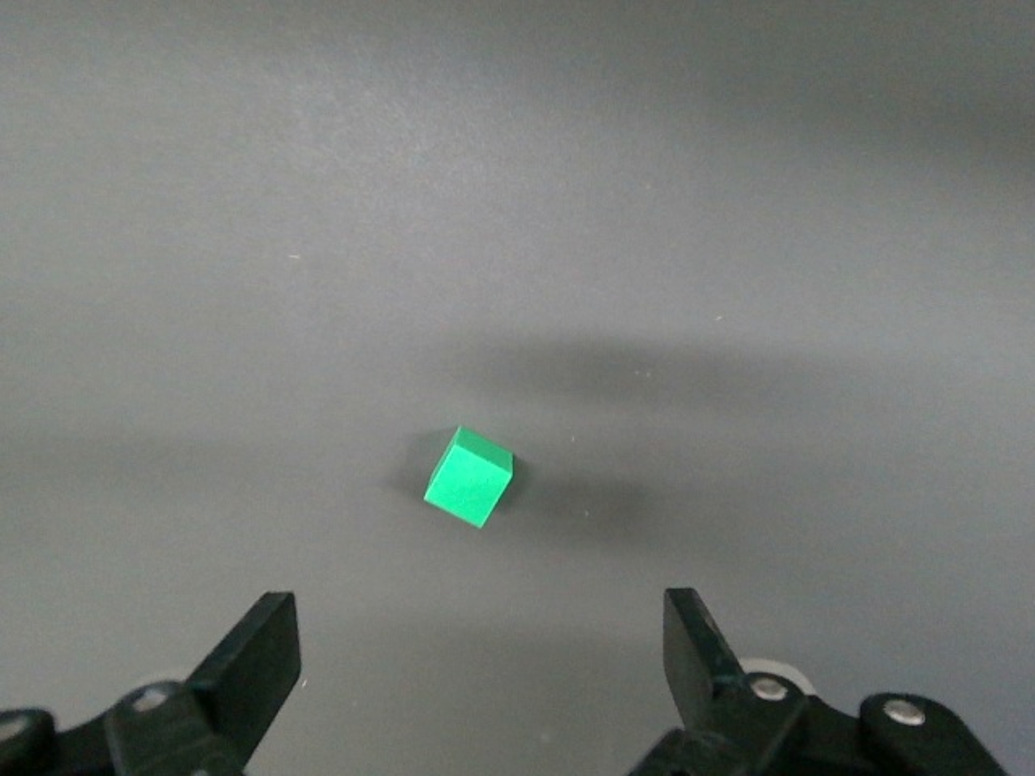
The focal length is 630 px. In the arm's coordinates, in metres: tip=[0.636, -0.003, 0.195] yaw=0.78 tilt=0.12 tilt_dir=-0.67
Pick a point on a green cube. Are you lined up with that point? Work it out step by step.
Green cube: at (468, 479)
Where the gripper would land: (499, 433)
Error right in the image ≈ -0.016 m
Error up in the image ≈ -0.015 m
Image right, in the arm's axes = (cos(yaw), sin(yaw)) = (cos(0.78), sin(0.78)) = (0.711, 0.703)
Image up, in the arm's axes = (-sin(yaw), cos(yaw)) = (-0.703, 0.711)
Move = error right × image right + error up × image up = -0.016 × (0.711, 0.703) + (-0.015) × (-0.703, 0.711) = (-0.001, -0.022) m
Target = tip + move = (0.636, -0.003) + (-0.001, -0.022) = (0.635, -0.025) m
Length of the move = √((-0.001)² + (-0.022)²) = 0.022 m
Lined up (within 0.02 m)? 0.022 ≥ 0.02, so no
